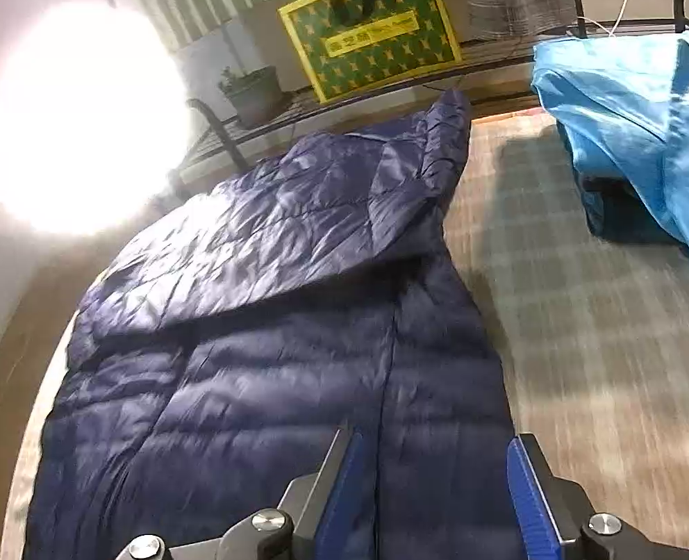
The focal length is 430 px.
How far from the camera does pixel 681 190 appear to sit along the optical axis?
0.19m

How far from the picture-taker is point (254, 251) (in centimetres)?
40.8

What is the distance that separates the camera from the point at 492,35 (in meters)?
0.65

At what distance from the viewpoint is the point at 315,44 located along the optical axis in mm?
839

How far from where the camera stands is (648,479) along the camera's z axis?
15.4 cm

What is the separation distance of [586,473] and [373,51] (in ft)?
2.94

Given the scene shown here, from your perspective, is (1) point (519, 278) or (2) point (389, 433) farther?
(1) point (519, 278)

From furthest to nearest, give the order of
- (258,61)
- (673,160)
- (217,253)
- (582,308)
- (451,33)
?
(258,61) > (451,33) > (217,253) > (582,308) > (673,160)

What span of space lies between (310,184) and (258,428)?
28.3 cm

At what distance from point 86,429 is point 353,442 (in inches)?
14.51

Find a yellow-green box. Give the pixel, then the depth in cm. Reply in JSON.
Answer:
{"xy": [372, 28], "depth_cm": 79.5}

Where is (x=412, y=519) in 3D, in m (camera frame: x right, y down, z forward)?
(0.030, 0.118, 0.184)

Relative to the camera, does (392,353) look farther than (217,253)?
No

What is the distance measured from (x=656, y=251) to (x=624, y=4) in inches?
50.77

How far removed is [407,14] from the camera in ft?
2.50

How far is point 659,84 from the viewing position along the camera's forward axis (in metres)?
0.21

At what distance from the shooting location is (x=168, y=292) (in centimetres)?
44.4

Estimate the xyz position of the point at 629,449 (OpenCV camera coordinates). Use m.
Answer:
(0.146, 0.087, 0.170)
